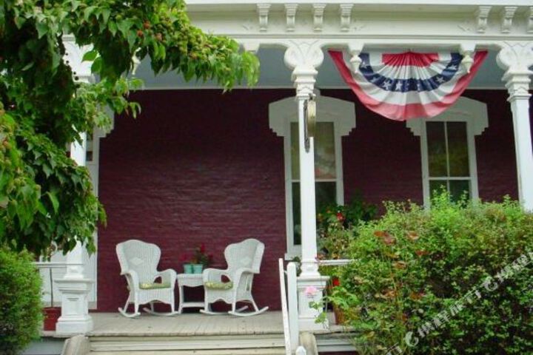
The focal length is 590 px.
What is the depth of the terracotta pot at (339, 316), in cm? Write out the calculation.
Opposite edges: (335, 305), (339, 324)
Physical span ≈ 20.2 cm
Span in pixels = √((339 - 335)² + (324 - 305)²) = 19 px
Depth = focal length × physical span / span in pixels = 590 × 20.2 / 19 = 627.3 cm
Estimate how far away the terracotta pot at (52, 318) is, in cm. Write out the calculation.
Opposite edges: (51, 306), (51, 331)
Physical span ≈ 27.1 cm
Span in pixels = 331 - 306 = 25 px
Depth = focal length × physical span / span in pixels = 590 × 27.1 / 25 = 639.6 cm
